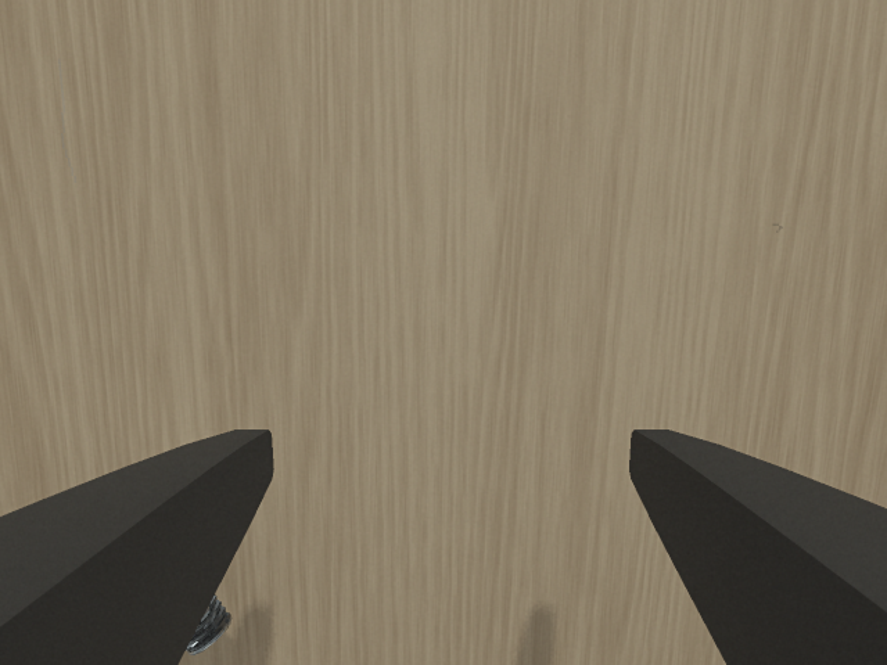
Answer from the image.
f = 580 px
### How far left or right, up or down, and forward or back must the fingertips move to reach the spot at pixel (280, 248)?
Left: 46 mm, up: 41 mm, forward: 40 mm

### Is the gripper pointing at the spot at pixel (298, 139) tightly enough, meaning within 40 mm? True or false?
False

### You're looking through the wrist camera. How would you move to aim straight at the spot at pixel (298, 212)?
Left: 40 mm, up: 50 mm

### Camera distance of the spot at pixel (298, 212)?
About 153 mm

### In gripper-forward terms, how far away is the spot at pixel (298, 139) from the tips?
About 40 mm

